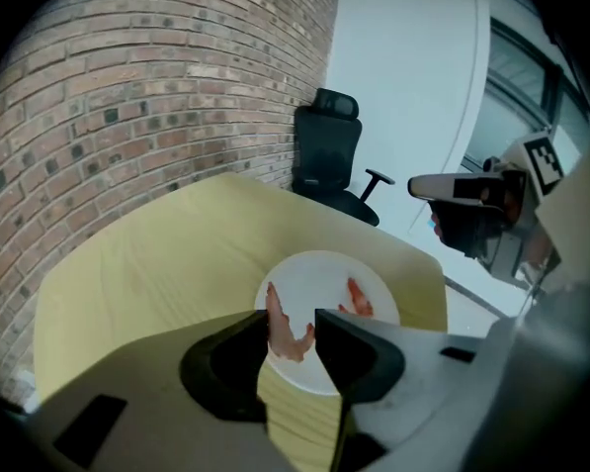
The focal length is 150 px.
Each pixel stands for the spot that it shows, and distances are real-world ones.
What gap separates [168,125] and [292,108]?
0.730 metres

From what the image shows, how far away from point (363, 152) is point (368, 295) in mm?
1254

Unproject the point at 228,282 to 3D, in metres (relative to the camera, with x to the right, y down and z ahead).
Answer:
(-0.078, 0.055, 0.163)

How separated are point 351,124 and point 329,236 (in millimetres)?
1082

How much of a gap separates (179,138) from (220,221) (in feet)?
1.437

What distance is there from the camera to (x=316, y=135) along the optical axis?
86.8 centimetres

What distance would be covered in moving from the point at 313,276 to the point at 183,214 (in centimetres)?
27.1

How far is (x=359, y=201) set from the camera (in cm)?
104.1

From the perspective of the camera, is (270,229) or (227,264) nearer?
(227,264)

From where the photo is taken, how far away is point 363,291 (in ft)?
0.538

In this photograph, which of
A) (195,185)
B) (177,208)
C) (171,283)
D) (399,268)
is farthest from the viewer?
(195,185)

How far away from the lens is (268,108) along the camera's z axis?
625 mm

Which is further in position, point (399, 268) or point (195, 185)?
point (195, 185)

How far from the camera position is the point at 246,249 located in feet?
0.668

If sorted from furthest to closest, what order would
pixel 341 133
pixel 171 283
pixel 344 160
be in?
pixel 344 160 > pixel 341 133 > pixel 171 283

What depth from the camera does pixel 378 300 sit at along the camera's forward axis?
154mm

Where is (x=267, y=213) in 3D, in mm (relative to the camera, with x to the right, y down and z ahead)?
(-52, -43, 277)

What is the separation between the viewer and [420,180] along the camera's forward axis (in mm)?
137

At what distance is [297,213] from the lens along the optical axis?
287mm

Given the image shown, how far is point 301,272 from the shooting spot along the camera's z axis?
175mm

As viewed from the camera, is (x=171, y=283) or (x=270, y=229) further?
(x=270, y=229)

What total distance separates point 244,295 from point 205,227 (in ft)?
0.486

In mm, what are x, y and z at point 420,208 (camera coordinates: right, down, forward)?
(1087, -238, 1064)
